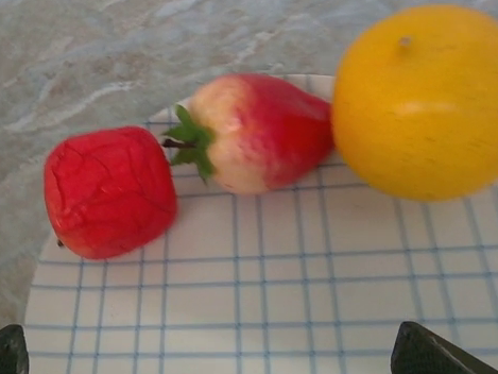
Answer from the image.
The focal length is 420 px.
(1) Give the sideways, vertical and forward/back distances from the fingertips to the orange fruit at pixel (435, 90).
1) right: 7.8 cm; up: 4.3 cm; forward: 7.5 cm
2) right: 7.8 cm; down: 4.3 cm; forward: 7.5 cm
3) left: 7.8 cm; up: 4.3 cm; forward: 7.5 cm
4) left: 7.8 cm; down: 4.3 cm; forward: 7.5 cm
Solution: 1
